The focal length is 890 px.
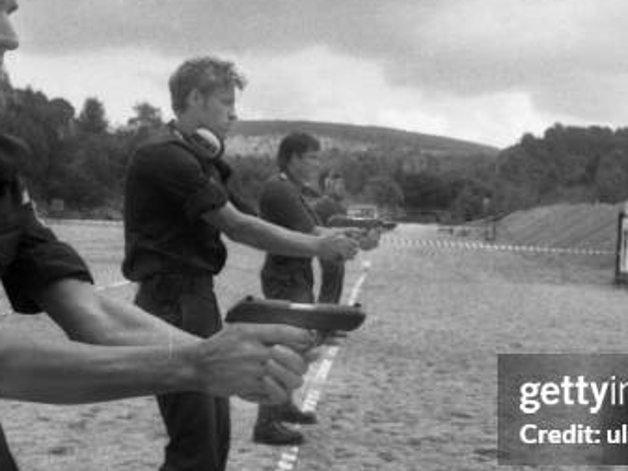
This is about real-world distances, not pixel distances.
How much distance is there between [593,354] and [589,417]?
10.2 ft

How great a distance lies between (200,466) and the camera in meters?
3.22

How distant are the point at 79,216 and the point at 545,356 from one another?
74053mm

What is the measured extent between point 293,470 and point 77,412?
2.14m

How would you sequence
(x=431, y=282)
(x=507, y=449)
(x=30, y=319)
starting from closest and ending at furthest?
(x=507, y=449) < (x=30, y=319) < (x=431, y=282)

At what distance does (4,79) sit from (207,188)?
1603 millimetres

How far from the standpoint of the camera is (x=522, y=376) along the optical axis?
862cm

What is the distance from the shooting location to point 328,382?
26.2 feet

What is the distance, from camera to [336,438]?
6.01 meters

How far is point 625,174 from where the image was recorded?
195 feet

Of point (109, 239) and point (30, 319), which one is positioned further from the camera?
point (109, 239)

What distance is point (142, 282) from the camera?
138 inches

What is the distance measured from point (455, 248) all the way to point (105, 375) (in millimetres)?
36365

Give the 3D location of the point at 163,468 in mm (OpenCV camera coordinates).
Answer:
(-548, 850, 3265)

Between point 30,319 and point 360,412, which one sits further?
point 30,319

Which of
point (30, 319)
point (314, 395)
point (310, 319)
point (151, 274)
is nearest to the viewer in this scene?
point (310, 319)

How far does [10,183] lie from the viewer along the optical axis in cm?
186

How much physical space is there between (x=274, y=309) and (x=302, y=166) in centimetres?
496

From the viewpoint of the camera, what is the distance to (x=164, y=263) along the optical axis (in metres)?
3.43

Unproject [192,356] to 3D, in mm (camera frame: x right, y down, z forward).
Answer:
(-187, 188, 1392)

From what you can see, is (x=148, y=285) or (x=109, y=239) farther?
(x=109, y=239)

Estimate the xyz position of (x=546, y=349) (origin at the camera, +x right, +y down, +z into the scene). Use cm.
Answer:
(273, 133, 1019)

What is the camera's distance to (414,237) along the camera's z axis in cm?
5280
